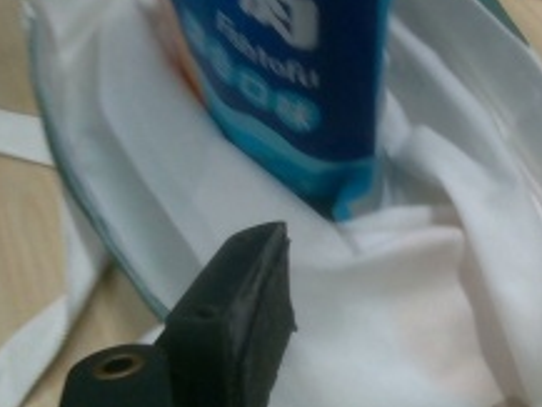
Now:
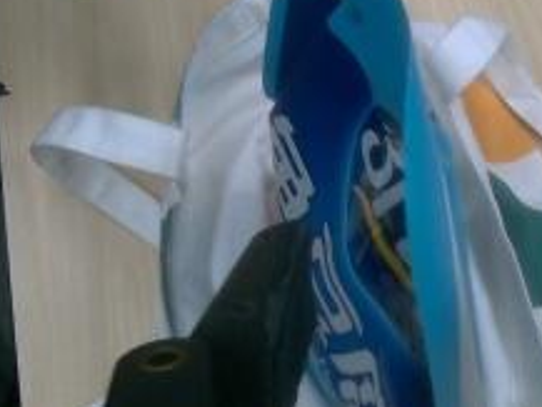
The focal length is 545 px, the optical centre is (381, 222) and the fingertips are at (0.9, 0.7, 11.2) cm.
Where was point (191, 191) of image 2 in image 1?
[57, 35]
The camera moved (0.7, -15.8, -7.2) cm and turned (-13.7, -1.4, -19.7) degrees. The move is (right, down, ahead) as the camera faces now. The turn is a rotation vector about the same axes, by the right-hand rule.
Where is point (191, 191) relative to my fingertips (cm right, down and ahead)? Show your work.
Same point in image 1: (57, 35)
Lens distortion: small
Without the rotation = (57, 35) rotated by (13.7, 1.4, 19.7) degrees = (145, -237)
Disparity in y = -237 - 191 = -428 px
Pixels from centre = -237 - 222 = -459 px
Depth = (focal length * move down - pixels from centre * move ahead) / disparity = (545 * (-15.8) - (-459) * (-7.2)) / (-428) = (-8611 - 3304.8) / (-428) = -11915.8 / (-428) = 27.8 cm
Right of the camera = (x - centre x) * depth / focal length = (191 - 381) * 27.8 / 545 = -9.7 cm
Down from the camera = (y - centre y) * depth / focal length = (191 - 222) * 27.8 / 545 = -1.6 cm
From the fingertips = (right, down, depth) - fingertips = (-9.7, -1.6, 27.8) - (0.9, 0.7, 11.2) = (-10.6, -2.3, 16.6) cm
Between the fingers? no
